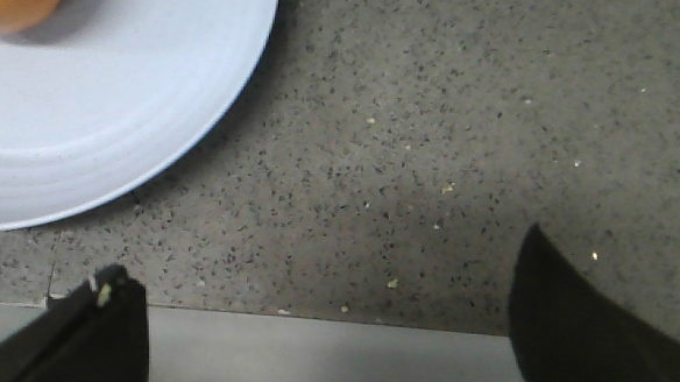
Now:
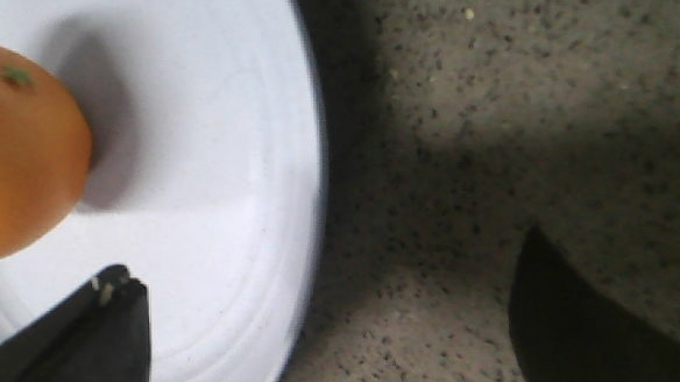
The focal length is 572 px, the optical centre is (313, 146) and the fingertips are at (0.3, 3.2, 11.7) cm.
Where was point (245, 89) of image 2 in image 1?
out of view
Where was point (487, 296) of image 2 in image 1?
[331, 131]
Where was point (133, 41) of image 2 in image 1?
out of view
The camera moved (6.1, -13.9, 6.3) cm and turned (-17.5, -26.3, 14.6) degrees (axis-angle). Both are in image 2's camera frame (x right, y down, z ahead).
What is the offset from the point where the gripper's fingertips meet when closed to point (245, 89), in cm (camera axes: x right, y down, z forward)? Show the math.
Match in image 1: out of view, so can't triangulate
Estimated depth ~ 18.3 cm
Right of the camera = (x - centre x) * depth / focal length = (245 - 313) * 18.3 / 572 = -2.2 cm
Down from the camera = (y - centre y) * depth / focal length = (89 - 146) * 18.3 / 572 = -1.8 cm
Offset = (right, down, depth) - fingertips = (-2.2, -1.8, 18.3) - (0.3, 3.2, 11.7) = (-2.5, -5.0, 6.6) cm
Would the fingertips close on that exact spot? no
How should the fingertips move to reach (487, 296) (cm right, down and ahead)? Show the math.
Match in image 1: (331, 131)
Lens distortion: small
Without the rotation = (331, 131) rotated by (17.5, 26.3, -14.6) degrees = (597, -111)
Shift in y = -111 - 296 = -407 px
Pixels from centre = -111 - 146 = -257 px
Depth = (focal length * move down - pixels from centre * move ahead) / shift = (572 * (-13.9) - (-257) * 6.3) / (-407) = (-7950.8 - (-1619.1)) / (-407) = -6331.7 / (-407) = 15.6 cm
Right of the camera = (x - centre x) * depth / focal length = (487 - 313) * 15.6 / 572 = 4.7 cm
Down from the camera = (y - centre y) * depth / focal length = (296 - 146) * 15.6 / 572 = 4.1 cm
Offset = (right, down, depth) - fingertips = (4.7, 4.1, 15.6) - (0.3, 3.2, 11.7) = (4.4, 0.9, 3.9) cm
Would the fingertips close on that exact spot? no
